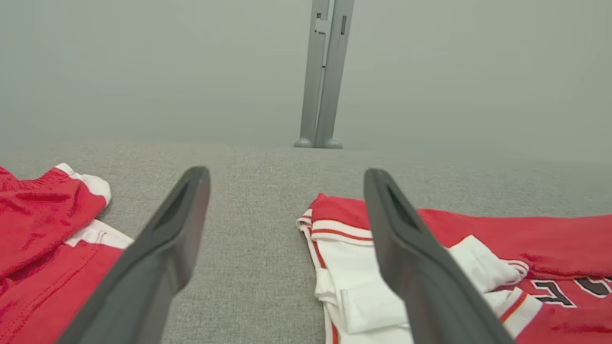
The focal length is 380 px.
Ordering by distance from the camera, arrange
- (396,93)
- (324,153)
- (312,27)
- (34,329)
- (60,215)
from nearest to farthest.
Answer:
(34,329) < (60,215) < (324,153) < (312,27) < (396,93)

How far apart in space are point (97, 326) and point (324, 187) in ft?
1.136

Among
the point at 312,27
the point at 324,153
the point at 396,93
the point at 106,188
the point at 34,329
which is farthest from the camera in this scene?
the point at 396,93

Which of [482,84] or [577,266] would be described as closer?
[577,266]

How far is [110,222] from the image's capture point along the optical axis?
314 millimetres

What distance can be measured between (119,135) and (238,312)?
2.130 feet

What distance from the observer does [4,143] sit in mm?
743

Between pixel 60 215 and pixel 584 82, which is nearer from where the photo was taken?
pixel 60 215

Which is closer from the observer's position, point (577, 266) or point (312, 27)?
point (577, 266)

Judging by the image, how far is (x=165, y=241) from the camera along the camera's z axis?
7.5cm

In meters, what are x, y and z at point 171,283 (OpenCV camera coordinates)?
(-0.028, 0.023, 0.076)

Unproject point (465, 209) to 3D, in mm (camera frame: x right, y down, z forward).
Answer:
(159, 37, 390)

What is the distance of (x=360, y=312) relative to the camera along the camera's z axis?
234 mm

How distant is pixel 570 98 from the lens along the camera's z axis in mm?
868

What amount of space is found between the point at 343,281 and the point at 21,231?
0.243 m

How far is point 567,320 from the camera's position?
0.260 metres

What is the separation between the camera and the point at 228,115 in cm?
78.2

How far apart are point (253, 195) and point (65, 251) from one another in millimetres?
168

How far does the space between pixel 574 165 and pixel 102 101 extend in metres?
0.822

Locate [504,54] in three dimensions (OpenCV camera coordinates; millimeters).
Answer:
(408, -245, 794)

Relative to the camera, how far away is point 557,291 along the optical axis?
29.7 cm

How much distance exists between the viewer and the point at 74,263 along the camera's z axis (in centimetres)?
25.5

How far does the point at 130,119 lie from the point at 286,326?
65.7 cm
